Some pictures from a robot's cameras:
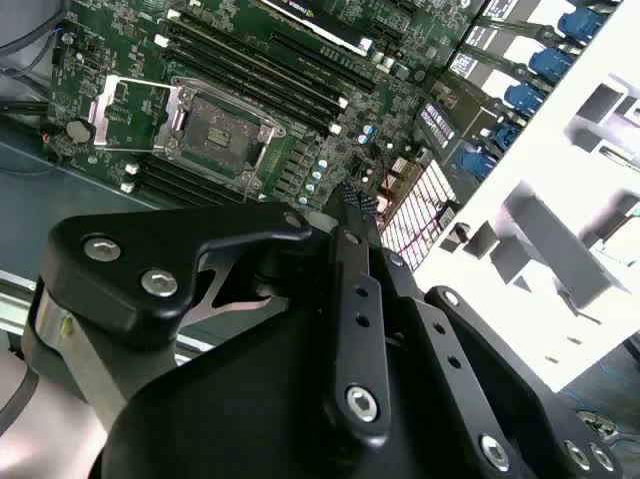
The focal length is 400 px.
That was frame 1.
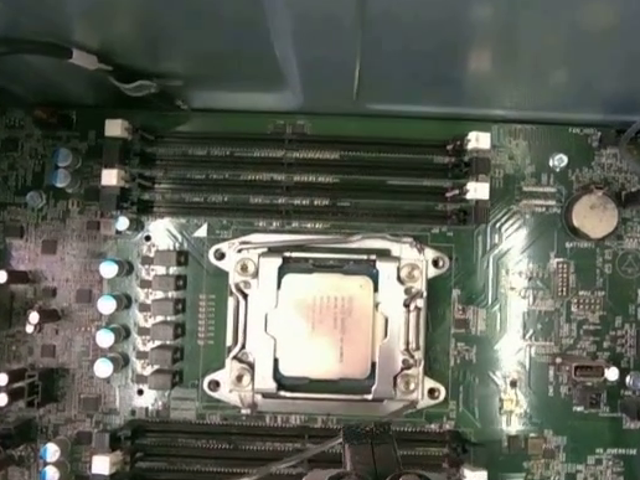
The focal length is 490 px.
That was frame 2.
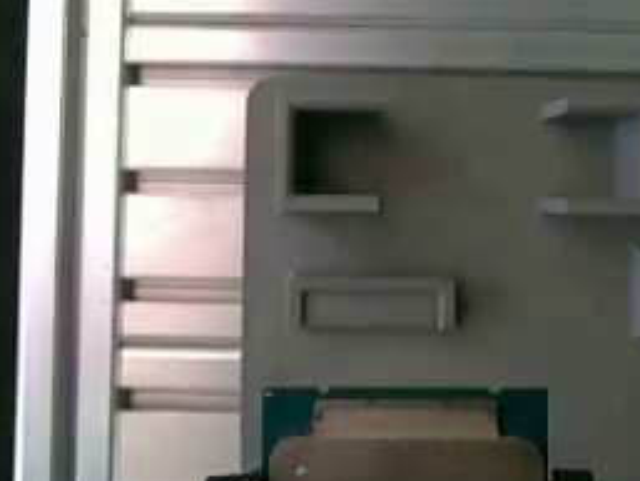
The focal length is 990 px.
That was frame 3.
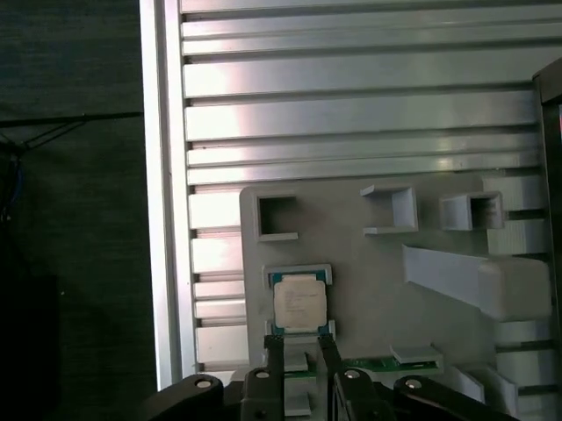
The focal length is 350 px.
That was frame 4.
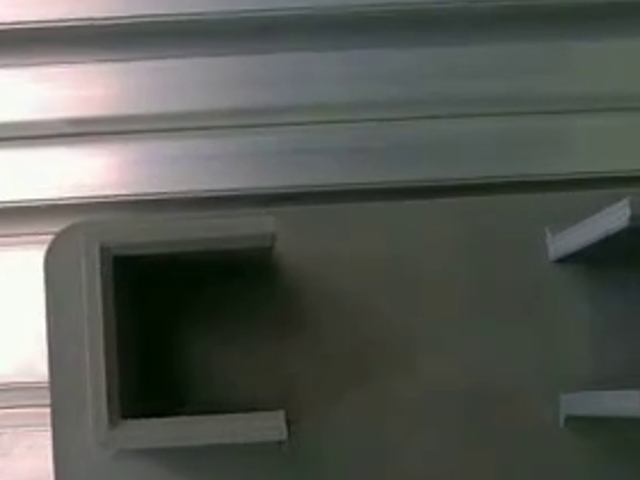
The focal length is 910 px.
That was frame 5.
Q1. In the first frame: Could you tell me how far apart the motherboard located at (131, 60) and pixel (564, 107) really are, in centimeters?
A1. 31.0 cm.

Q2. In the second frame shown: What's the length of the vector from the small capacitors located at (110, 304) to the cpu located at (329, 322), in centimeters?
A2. 9.1 cm.

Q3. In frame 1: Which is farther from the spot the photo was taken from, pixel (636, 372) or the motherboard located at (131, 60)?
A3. Pixel (636, 372).

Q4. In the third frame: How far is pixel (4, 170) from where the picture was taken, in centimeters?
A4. 121.3 cm.

